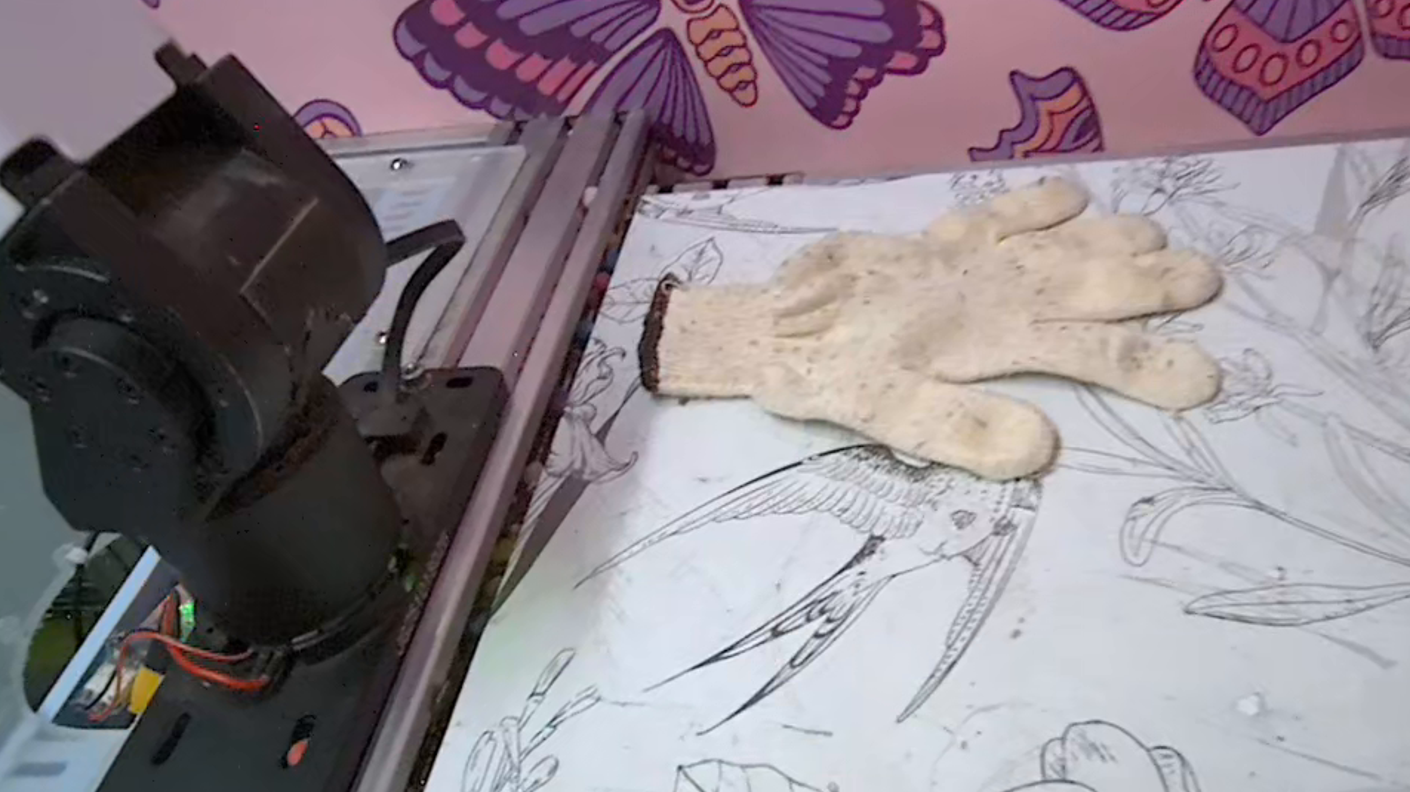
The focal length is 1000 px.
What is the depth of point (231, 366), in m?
0.224
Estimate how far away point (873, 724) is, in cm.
27.3
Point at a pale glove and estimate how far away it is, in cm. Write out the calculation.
Location: (862, 344)
Edge pixels: (755, 401), (1220, 280)
Size in pixels = sqrt((1220 - 755)**2 + (401 - 280)**2) = 480 px
True size ~ 18.2 cm
Distance from the camera = focal length * true size / size in pixels = 1000 * 18.2 / 480 = 37.9 cm
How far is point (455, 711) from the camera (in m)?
0.295
